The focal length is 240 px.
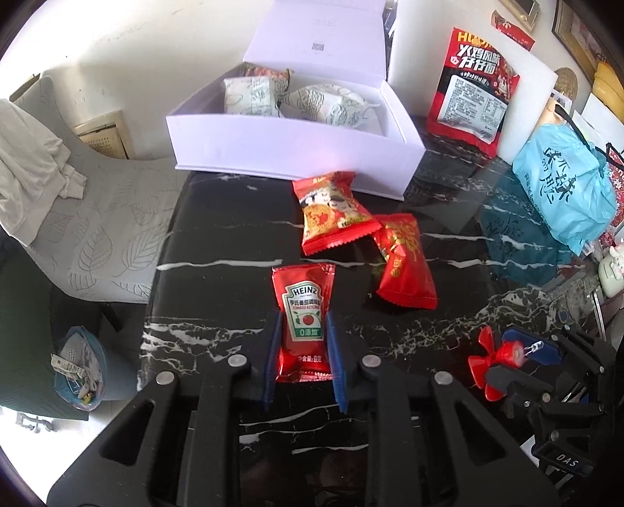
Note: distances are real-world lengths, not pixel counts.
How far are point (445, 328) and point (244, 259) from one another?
15.1 cm

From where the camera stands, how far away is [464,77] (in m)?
0.236

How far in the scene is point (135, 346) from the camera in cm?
71.3

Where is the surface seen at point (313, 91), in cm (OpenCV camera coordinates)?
(1.0, -18.2, 23.2)

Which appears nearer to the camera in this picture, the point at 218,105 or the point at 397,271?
the point at 397,271

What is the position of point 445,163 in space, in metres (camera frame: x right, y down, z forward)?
(0.191, -0.117, 0.268)

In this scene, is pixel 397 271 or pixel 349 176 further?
pixel 349 176

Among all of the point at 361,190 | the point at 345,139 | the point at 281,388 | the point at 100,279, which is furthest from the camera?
the point at 100,279

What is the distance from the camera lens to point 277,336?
0.095 m

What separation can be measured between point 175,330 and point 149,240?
0.456 metres

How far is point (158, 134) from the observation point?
2.009 ft

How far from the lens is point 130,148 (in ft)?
2.059

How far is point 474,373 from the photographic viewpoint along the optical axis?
10.9 cm

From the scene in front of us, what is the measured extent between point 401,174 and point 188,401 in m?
0.208

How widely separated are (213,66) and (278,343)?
2.253 ft

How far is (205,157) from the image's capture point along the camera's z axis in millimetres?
192

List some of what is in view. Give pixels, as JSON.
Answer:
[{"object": "grey chair", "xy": [98, 218]}, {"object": "bin", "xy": [78, 371]}, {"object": "pale cloth", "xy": [27, 168]}]

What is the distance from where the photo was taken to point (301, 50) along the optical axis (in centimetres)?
27.8
